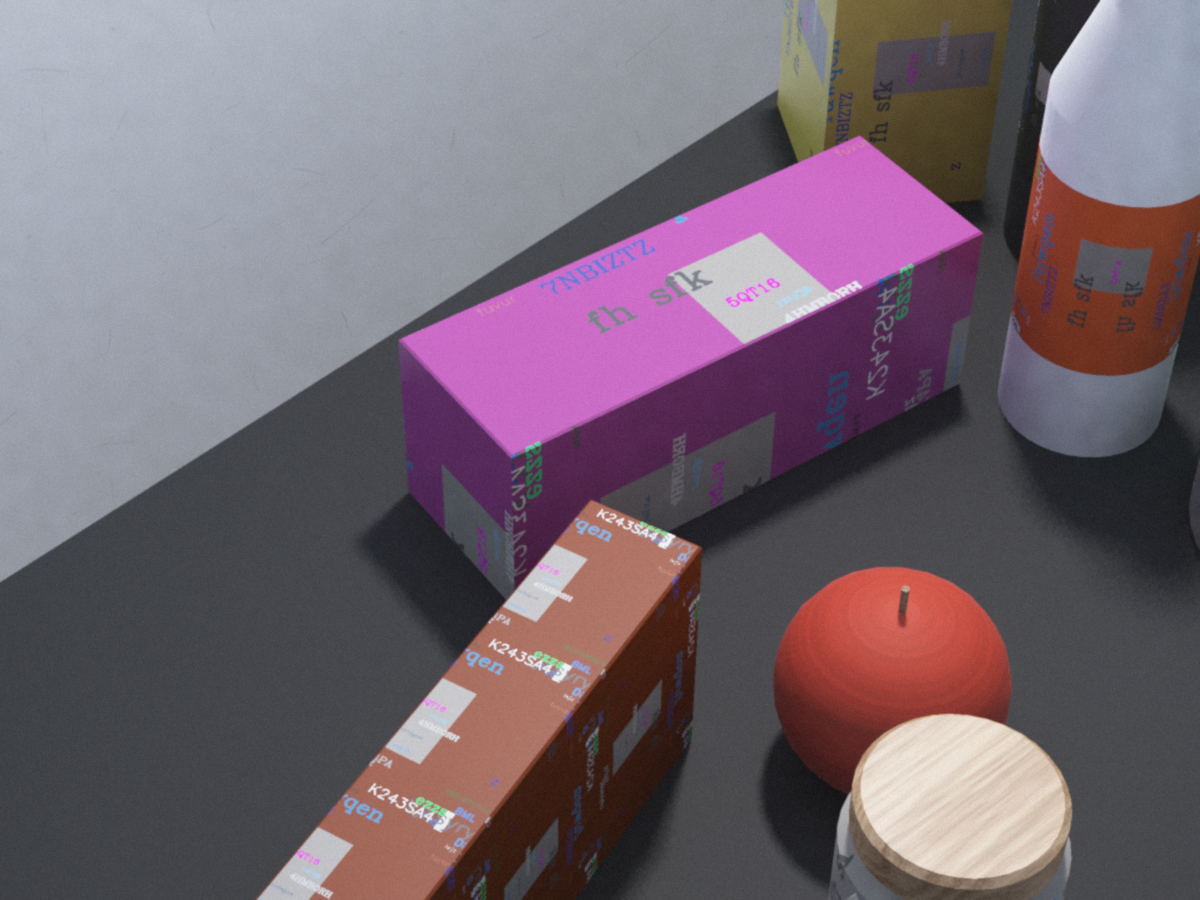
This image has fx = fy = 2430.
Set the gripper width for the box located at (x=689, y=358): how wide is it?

approx. 98 mm

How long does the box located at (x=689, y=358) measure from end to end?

approx. 220 mm

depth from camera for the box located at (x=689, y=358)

approx. 804 mm

